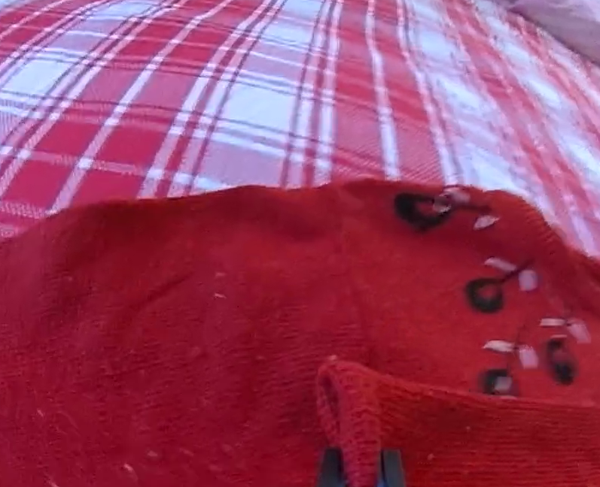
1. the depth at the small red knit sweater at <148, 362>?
Roughly 5.8 in.
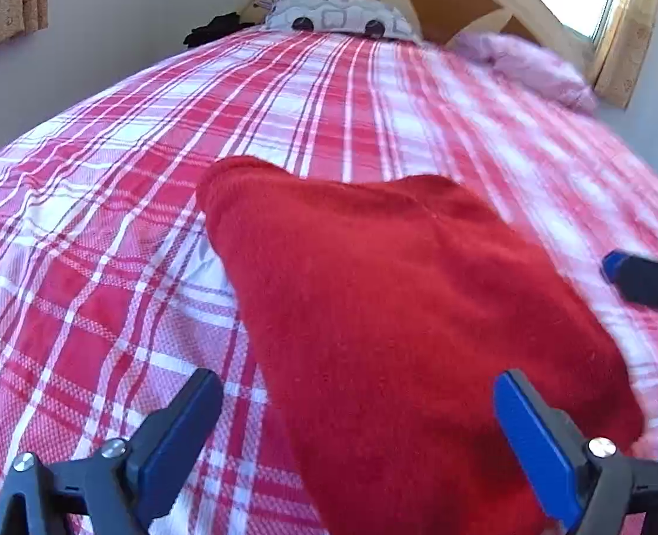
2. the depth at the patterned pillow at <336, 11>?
Roughly 41.9 in.
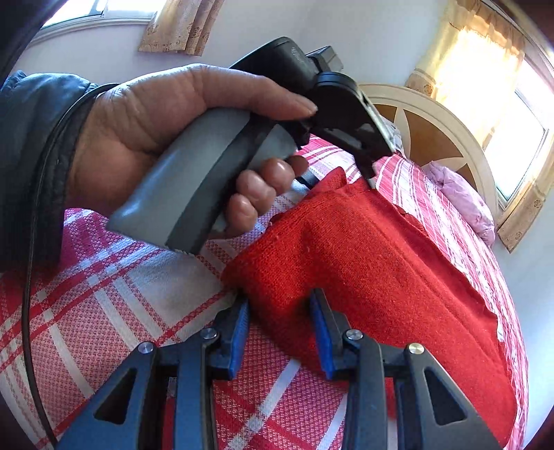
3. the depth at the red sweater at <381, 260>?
Roughly 5.8 in.
